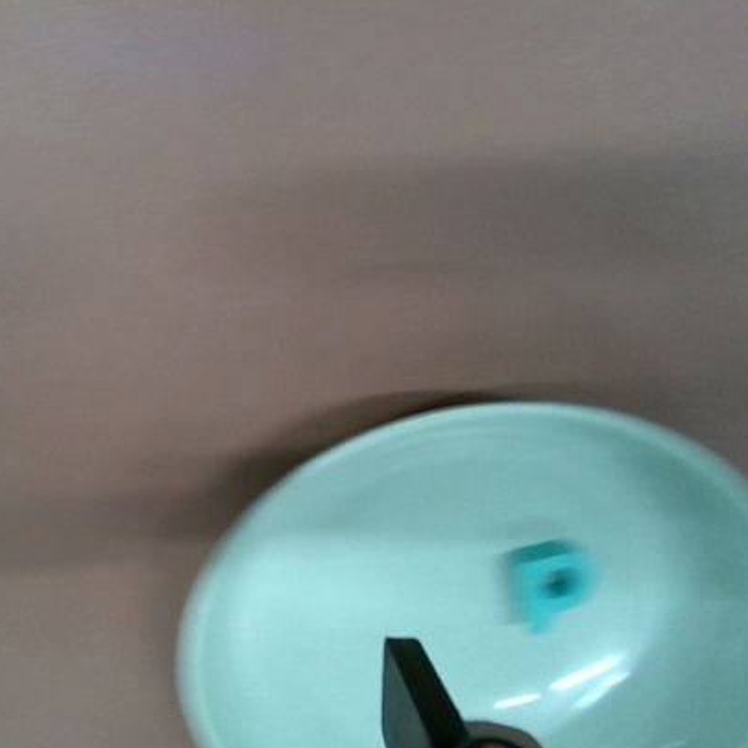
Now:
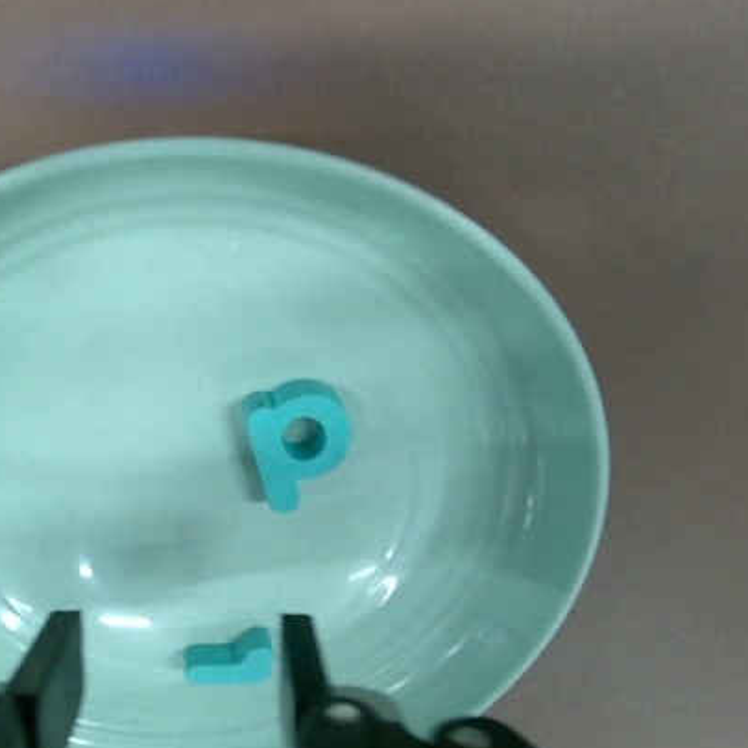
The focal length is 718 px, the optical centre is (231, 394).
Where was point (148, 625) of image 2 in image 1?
hidden
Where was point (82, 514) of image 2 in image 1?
[383, 624]
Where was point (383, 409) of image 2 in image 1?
[614, 564]
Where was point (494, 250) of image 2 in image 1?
[718, 473]
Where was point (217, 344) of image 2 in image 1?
[500, 513]
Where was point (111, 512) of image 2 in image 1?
[404, 624]
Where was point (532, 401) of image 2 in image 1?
[735, 568]
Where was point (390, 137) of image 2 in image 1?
[634, 384]
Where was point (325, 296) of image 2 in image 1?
[582, 486]
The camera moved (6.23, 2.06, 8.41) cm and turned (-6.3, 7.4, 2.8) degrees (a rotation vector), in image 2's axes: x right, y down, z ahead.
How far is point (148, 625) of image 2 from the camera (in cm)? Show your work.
Same point in image 1: hidden, so can't triangulate
Depth by eye ≈ 20.5 cm
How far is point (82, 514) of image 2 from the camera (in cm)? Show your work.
Same point in image 1: (383, 624)
Lens distortion: small
With the camera's turn undone = (383, 624) rotated by (6.3, -7.4, -2.8) degrees = (294, 531)
Shift in x = 294 - 82 = 212 px
Pixels from centre = 294 - 231 = 63 px
Depth = (focal length · move right - pixels from centre · move ahead) / shift = (718 · 6.23 - 63 · 8.41) / 212 = (4473.14 - 529.83) / 212 = 3943.31 / 212 = 18.6 cm
